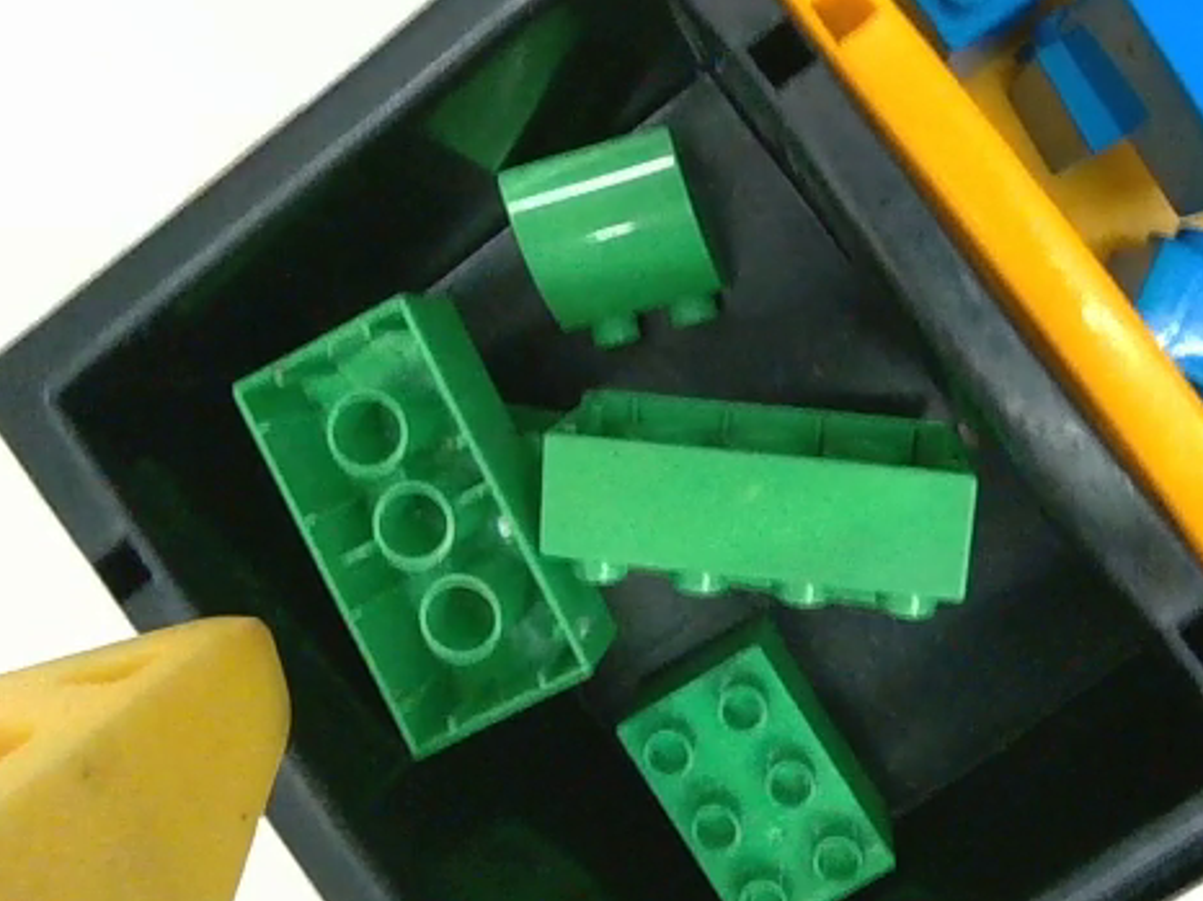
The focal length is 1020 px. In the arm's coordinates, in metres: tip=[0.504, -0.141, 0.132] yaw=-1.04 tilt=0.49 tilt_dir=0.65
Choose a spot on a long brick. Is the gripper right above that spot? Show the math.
Long brick: at (762, 499)
Where the gripper would land: (785, 554)
Error right in the image ≈ -0.004 m
Error up in the image ≈ 0.008 m
Image right, in the arm's axes = (cos(yaw), sin(yaw)) = (cos(-1.04), sin(-1.04)) = (0.506, -0.862)
Image up, in the arm's axes = (-sin(yaw), cos(yaw)) = (0.862, 0.506)
Move = error right * image right + error up * image up = -0.004 * (0.506, -0.862) + 0.008 * (0.862, 0.506) = (0.005, 0.007) m
Goal = tip + move = (0.504, -0.141) + (0.005, 0.007) = (0.509, -0.134) m
Distance to move = sqrt(0.005^2 + 0.007^2) = 0.009 m
Lined up (within 0.02 m)? 0.009 < 0.02, so yes
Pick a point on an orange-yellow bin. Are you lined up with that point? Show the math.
Orange-yellow bin: at (1028, 300)
Where the gripper would land: (785, 554)
Error right in the image ≈ 0.030 m
Error up in the image ≈ 0.036 m
Image right, in the arm's axes = (cos(yaw), sin(yaw)) = (cos(-1.04), sin(-1.04)) = (0.506, -0.862)
Image up, in the arm's axes = (-sin(yaw), cos(yaw)) = (0.862, 0.506)
Move = error right * image right + error up * image up = 0.030 * (0.506, -0.862) + 0.036 * (0.862, 0.506) = (0.046, -0.008) m
Goal = tip + move = (0.504, -0.141) + (0.046, -0.008) = (0.550, -0.149) m
Distance to move = sqrt(0.046^2 + (-0.008)^2) = 0.047 m
Lined up (within 0.02 m)? 0.047 >= 0.02, so no
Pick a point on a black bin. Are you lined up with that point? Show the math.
Black bin: at (336, 132)
Where the gripper would land: (785, 554)
Error right in the image ≈ -0.059 m
Error up in the image ≈ 0.058 m
Image right, in the arm's axes = (cos(yaw), sin(yaw)) = (cos(-1.04), sin(-1.04)) = (0.506, -0.862)
Image up, in the arm's axes = (-sin(yaw), cos(yaw)) = (0.862, 0.506)
Move = error right * image right + error up * image up = -0.059 * (0.506, -0.862) + 0.058 * (0.862, 0.506) = (0.020, 0.080) m
Goal = tip + move = (0.504, -0.141) + (0.020, 0.080) = (0.524, -0.061) m
Distance to move = sqrt(0.020^2 + 0.080^2) = 0.082 m
Lined up (within 0.02 m)? 0.082 >= 0.02, so no
